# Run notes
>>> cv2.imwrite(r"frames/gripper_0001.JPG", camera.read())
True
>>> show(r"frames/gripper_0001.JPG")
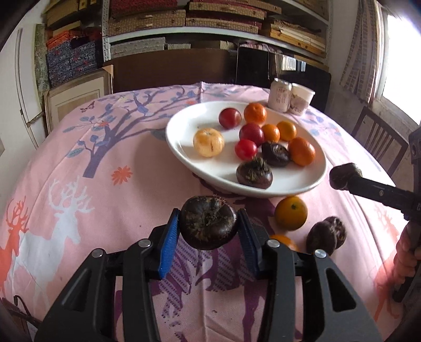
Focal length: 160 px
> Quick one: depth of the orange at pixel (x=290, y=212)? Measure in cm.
Approx. 13.9 cm
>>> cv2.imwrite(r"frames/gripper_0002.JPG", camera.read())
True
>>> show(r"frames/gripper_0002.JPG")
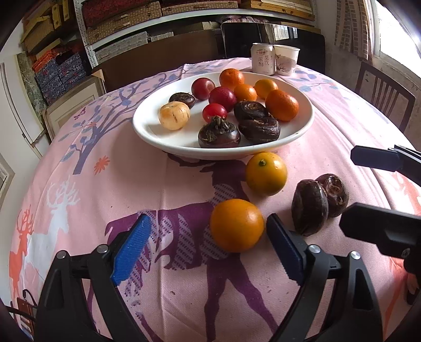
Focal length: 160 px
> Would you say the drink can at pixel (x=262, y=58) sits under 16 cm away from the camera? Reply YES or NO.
NO
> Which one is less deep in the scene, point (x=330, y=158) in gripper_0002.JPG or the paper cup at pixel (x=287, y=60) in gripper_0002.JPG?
Point (x=330, y=158) in gripper_0002.JPG
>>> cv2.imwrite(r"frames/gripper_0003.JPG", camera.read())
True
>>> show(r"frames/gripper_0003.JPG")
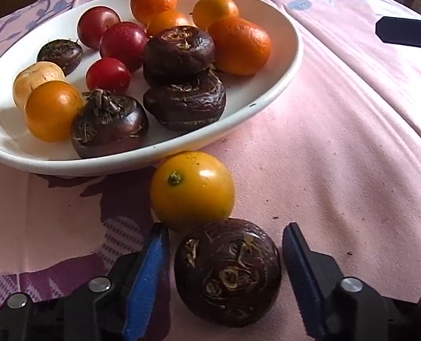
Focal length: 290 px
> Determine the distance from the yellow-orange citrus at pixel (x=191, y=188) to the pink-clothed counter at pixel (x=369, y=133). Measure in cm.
Approx. 12.3 cm
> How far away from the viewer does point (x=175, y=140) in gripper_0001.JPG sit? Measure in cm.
Approx. 22.0 cm
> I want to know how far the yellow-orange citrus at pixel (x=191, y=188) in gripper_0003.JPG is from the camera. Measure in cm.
Approx. 11.0 cm
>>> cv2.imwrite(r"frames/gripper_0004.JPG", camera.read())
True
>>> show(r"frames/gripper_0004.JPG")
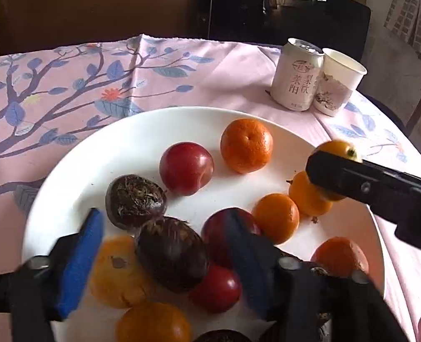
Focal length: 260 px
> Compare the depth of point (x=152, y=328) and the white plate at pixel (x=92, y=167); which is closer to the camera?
Point (x=152, y=328)
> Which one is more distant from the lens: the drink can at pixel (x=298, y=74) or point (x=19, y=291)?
The drink can at pixel (x=298, y=74)
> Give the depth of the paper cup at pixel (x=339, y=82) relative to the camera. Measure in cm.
Approx. 30.9 cm
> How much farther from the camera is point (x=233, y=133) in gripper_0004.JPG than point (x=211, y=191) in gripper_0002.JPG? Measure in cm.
6.0 cm
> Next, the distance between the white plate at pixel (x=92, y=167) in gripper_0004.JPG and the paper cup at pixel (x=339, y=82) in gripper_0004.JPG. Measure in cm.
Approx. 32.3 cm
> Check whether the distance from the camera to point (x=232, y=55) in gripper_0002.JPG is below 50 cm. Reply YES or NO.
NO
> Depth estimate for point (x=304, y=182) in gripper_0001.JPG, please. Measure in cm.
Approx. 19.1 cm
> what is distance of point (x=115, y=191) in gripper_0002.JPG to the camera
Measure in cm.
Approx. 16.3 cm
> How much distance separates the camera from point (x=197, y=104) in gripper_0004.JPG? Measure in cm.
Approx. 30.6 cm
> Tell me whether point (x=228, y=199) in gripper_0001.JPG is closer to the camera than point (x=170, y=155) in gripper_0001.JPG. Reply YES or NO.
YES
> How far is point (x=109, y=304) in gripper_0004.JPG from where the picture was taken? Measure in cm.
Approx. 11.2 cm
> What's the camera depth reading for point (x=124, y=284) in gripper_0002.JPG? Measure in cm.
Approx. 9.8 cm
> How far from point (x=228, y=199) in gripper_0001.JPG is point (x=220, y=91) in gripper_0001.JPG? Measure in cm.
Approx. 41.7 cm
